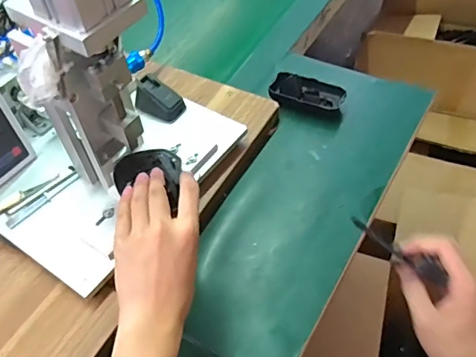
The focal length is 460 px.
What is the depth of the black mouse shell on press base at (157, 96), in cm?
62.1
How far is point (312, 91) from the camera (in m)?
0.66
